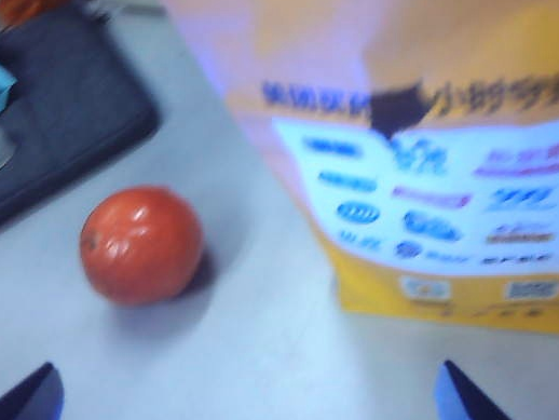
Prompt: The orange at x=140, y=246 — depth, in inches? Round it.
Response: Roughly 12 in from the viewpoint.

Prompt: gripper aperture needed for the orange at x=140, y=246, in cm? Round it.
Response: Something like 7 cm.

